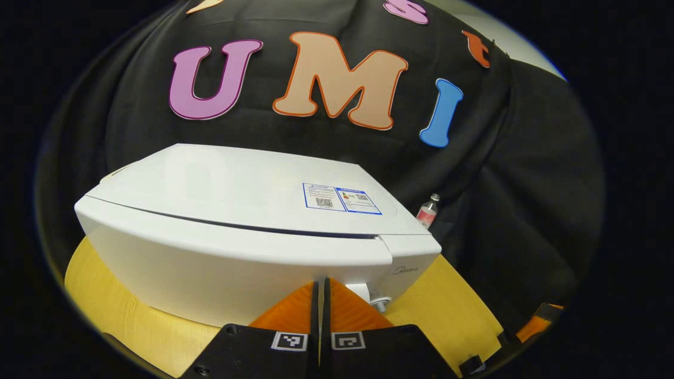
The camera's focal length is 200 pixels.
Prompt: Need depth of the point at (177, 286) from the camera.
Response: around 0.11 m

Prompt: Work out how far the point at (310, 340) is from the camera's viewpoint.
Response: around 0.06 m

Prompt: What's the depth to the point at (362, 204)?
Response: around 0.22 m

